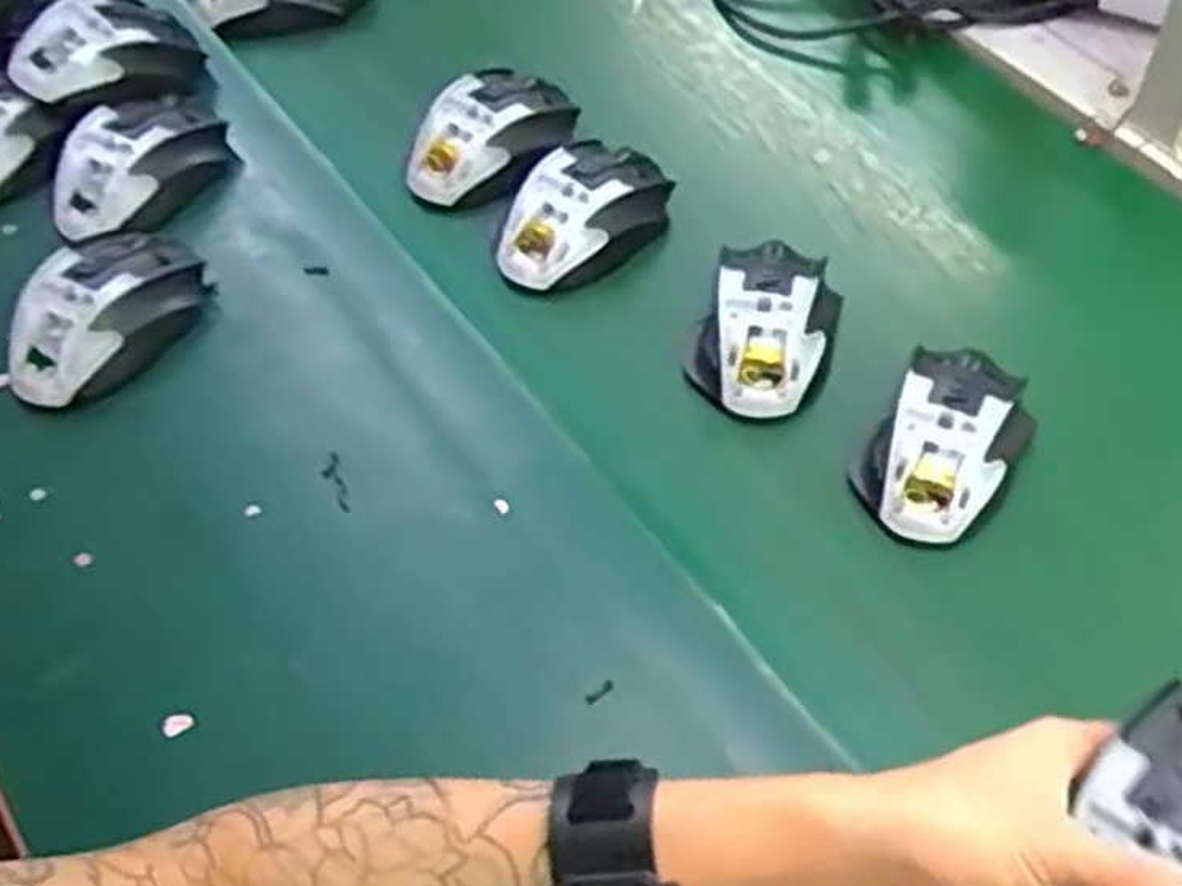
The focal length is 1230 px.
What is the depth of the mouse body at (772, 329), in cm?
65.7
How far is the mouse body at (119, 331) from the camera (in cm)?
64.9
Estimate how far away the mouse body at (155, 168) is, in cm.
72.0
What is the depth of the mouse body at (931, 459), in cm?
61.5
